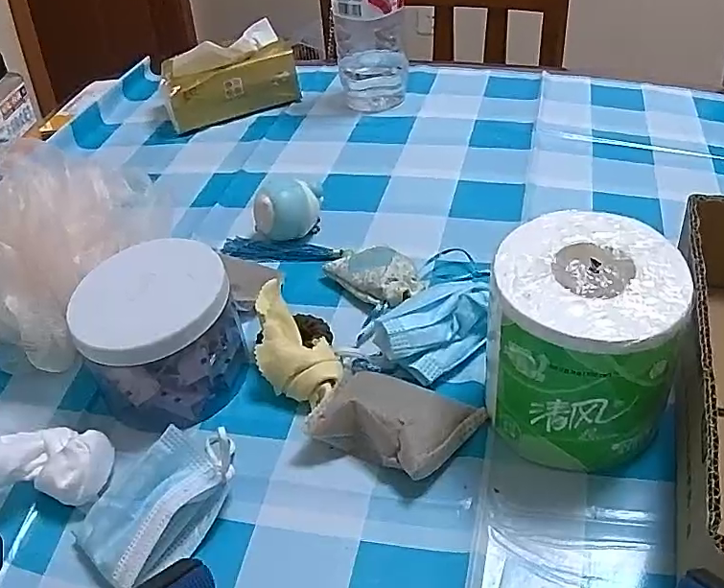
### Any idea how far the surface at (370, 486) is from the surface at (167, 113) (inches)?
21.8 in

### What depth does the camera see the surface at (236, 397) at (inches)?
16.9 in

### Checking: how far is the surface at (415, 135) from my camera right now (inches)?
25.9 in

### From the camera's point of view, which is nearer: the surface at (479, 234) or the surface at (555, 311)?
The surface at (555, 311)

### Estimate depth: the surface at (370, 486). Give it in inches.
14.5 in

